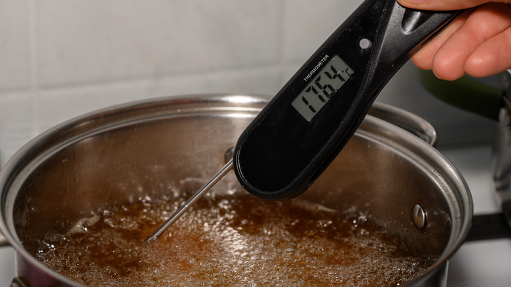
Input: distance camera the pot handle located at 405,122
[a] 103.9 centimeters
[b] 48.8 centimeters
Output: [b] 48.8 centimeters
Input: Is it more than 30 centimeters from the camera to the digital temperature readout?
[a] No
[b] Yes
Output: [b] Yes
Input: Identify the one closer to the camera: point 104,67 or the metal probe located at 190,201.
[a] point 104,67
[b] the metal probe located at 190,201
Output: [b] the metal probe located at 190,201
Input: For this image, is the camera closer to point 378,152 or not, when compared with point 147,81?
[a] No
[b] Yes
Output: [b] Yes
